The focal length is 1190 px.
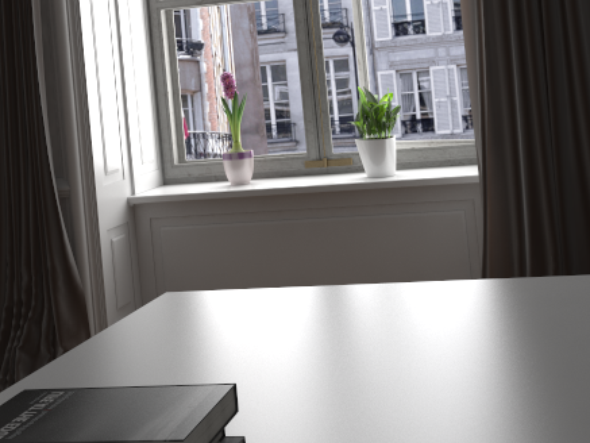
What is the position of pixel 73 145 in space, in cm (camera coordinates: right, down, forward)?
(-85, -29, 462)

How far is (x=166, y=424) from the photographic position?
1.26 meters

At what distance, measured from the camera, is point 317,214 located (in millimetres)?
4831

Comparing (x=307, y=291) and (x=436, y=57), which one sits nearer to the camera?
(x=307, y=291)

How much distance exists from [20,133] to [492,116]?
70.7 inches

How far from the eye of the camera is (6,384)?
4.60 metres

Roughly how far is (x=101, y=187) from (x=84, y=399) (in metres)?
3.40

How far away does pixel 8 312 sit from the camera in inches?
186

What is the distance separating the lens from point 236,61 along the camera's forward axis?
26.2 ft

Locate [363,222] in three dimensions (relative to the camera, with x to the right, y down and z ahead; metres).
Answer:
(0.27, 0.00, 4.79)

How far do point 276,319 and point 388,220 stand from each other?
2.62m

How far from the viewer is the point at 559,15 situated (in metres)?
4.04

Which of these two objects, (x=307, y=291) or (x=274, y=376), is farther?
(x=307, y=291)

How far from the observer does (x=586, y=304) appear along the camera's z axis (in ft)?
6.78

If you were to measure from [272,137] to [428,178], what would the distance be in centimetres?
351

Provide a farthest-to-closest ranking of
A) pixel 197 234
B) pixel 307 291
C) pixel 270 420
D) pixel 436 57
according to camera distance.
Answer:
pixel 436 57 > pixel 197 234 > pixel 307 291 > pixel 270 420

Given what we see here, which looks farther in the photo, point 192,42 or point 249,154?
point 192,42

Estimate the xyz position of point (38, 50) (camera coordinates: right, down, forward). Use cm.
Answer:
(-98, -65, 451)

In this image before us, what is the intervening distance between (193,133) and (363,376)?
21.1 feet

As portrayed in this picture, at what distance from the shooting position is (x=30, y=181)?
15.1 ft

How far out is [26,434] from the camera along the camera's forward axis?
127 centimetres

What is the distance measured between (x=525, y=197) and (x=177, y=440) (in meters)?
3.07

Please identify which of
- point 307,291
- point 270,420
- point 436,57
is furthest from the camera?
point 436,57
